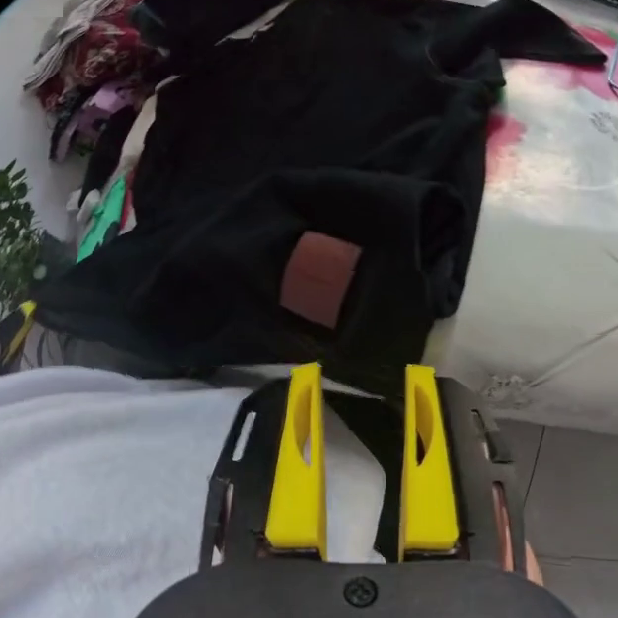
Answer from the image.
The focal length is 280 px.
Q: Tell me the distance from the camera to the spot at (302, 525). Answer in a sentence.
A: The distance between the lens and the spot at (302, 525) is 53 millimetres.
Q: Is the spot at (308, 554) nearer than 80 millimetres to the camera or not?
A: Yes.
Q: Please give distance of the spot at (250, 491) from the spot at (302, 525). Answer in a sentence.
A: The Euclidean distance from the spot at (250, 491) to the spot at (302, 525) measures 18 millimetres.
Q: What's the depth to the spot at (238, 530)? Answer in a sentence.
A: The spot at (238, 530) sits 53 millimetres from the camera.
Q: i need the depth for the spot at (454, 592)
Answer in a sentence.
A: The distance from the camera to the spot at (454, 592) is 27 millimetres.
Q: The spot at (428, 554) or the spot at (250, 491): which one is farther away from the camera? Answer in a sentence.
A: Out of the spot at (428, 554) and the spot at (250, 491), the one further from the camera is the spot at (250, 491).
